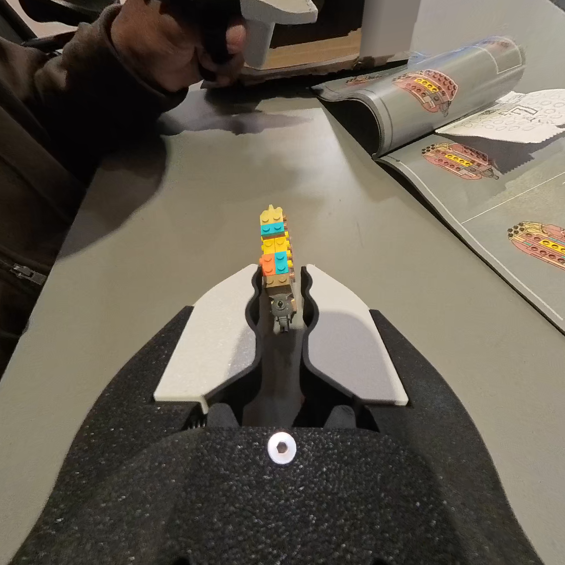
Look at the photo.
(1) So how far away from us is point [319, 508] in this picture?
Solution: around 0.042 m
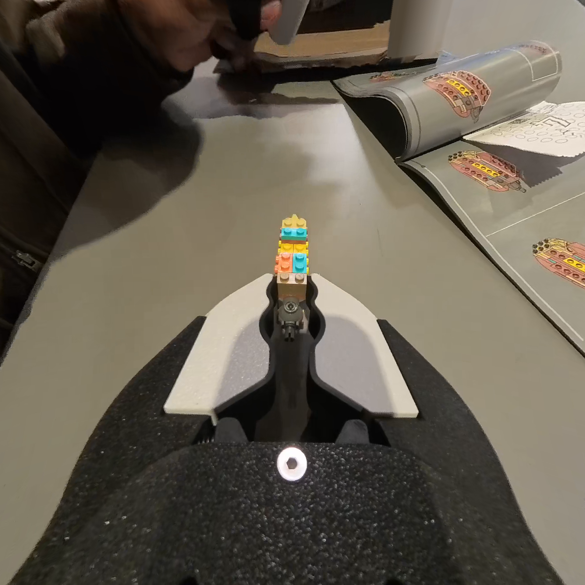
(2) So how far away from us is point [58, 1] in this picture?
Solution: around 0.237 m
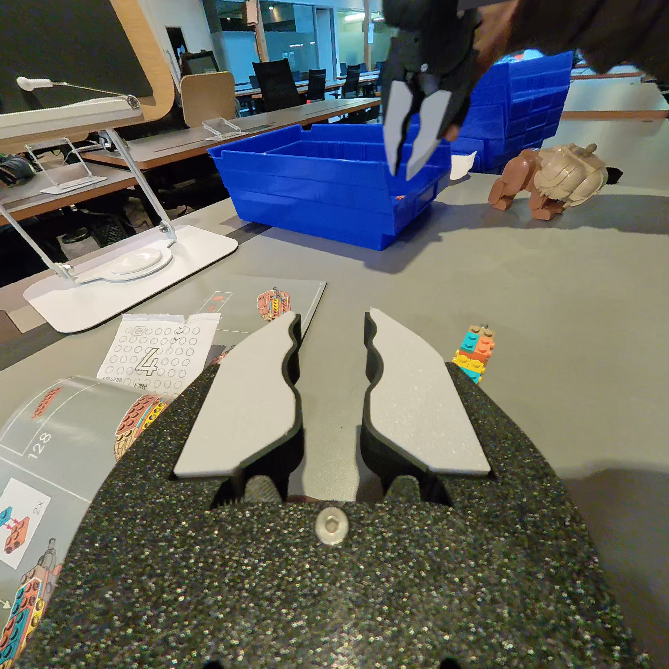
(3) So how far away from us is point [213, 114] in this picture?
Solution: around 1.654 m
